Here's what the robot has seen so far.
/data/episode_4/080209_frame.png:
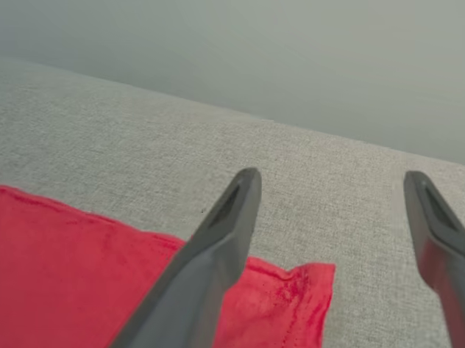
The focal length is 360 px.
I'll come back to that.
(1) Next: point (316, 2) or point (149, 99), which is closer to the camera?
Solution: Point (149, 99)
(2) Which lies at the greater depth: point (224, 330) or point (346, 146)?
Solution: Point (346, 146)
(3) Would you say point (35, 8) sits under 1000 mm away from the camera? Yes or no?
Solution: Yes
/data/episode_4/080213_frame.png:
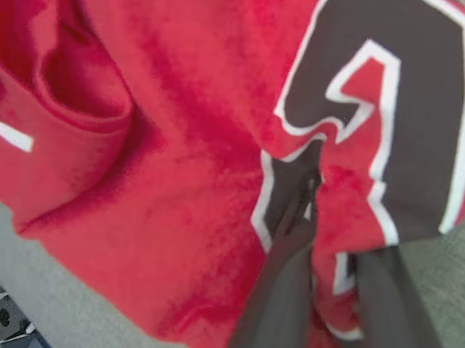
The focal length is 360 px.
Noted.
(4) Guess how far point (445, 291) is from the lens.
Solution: 94 mm
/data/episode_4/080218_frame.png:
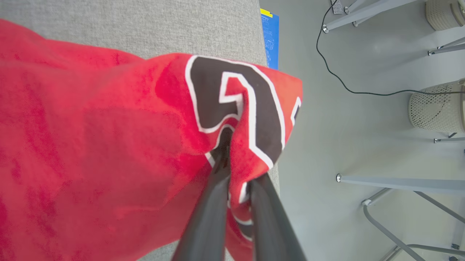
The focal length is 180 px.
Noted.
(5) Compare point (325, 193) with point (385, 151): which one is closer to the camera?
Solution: Point (325, 193)
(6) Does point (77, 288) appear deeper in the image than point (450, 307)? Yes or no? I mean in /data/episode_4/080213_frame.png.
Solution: Yes
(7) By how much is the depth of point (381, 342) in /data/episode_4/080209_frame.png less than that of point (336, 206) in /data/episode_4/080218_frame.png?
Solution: 708 mm
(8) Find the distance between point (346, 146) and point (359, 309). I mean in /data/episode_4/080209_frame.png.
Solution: 163 mm
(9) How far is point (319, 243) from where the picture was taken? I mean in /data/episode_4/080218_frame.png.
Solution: 824 mm
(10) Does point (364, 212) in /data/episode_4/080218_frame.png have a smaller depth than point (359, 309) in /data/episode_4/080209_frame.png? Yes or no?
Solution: No
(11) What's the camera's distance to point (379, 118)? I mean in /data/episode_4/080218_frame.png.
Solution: 1011 mm
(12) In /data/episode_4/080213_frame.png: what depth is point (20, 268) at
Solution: 222 mm
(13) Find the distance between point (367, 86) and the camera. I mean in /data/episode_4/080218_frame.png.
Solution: 974 mm
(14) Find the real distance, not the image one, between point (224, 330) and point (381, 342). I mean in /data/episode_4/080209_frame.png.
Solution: 78 mm
